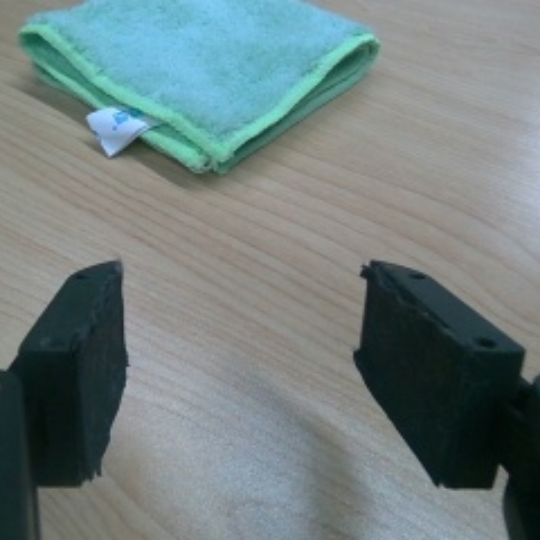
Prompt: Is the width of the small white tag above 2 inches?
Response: No.

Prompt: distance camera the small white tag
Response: 7.7 inches.

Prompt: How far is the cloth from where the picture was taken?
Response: 8.4 inches.

